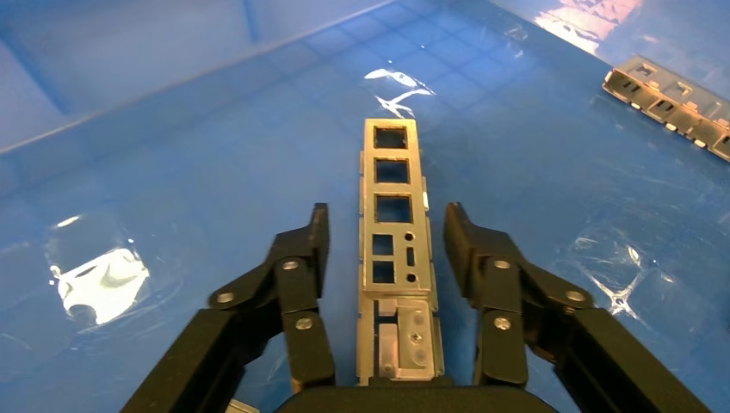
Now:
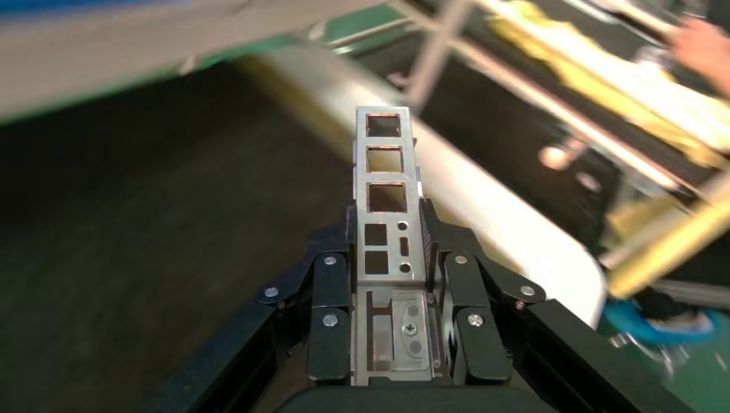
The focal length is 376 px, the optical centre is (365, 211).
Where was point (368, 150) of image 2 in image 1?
moved
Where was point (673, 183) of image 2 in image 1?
out of view
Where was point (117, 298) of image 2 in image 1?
out of view
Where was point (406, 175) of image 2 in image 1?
moved
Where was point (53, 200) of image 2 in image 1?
out of view
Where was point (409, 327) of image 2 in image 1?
moved
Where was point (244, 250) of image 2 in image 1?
out of view
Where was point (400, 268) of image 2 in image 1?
moved
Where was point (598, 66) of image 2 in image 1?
out of view
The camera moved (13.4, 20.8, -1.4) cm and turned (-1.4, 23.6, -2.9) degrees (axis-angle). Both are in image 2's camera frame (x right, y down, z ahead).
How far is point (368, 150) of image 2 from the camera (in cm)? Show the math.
Match in image 1: it moved, so can't triangulate
Depth ≈ 18.1 cm
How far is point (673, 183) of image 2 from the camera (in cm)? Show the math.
Match in image 1: out of view, so can't triangulate
Depth ≈ 77.8 cm
